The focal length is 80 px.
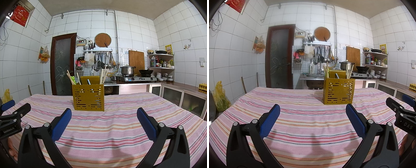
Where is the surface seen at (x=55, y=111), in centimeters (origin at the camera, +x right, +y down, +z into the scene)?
(-24.4, 13.3, 33.1)

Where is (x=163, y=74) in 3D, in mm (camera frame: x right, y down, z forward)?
(1530, -259, 1593)

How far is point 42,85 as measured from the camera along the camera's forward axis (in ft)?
5.023

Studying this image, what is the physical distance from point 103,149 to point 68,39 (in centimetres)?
198.7

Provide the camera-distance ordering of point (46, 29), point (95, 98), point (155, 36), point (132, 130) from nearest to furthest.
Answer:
1. point (132, 130)
2. point (95, 98)
3. point (46, 29)
4. point (155, 36)

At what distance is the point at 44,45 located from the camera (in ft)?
4.661

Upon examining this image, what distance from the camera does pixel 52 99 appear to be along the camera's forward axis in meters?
0.477

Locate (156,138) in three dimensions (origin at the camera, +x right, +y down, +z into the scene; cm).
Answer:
(4.4, 4.5, 4.4)

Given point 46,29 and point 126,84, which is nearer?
point 126,84

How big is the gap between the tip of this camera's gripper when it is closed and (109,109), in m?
0.264

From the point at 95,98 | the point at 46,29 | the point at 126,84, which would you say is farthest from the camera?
the point at 46,29

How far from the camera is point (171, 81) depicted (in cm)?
134.2

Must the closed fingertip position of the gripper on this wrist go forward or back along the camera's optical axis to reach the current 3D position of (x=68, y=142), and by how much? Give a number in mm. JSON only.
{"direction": "forward", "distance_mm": 33}

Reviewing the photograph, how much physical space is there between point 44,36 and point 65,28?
60.9 cm

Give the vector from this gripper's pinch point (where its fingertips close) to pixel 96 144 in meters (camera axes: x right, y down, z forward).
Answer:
(-0.021, 0.122, 0.037)

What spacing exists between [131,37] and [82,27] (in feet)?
3.972

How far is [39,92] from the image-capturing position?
4.465ft

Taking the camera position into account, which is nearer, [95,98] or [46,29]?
[95,98]

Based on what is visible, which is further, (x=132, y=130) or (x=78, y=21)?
(x=78, y=21)

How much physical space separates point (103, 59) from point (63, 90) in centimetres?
113.1

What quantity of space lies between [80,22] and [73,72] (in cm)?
126.8

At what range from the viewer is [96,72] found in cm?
161.6

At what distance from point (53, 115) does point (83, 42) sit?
1627 mm

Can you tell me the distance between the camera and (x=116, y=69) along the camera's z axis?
66.48 inches

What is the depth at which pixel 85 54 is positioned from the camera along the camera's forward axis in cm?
144.6

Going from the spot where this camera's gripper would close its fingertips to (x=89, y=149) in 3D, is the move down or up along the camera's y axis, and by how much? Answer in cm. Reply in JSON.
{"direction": "down", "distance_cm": 12.6}

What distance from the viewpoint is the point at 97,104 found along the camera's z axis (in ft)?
1.206
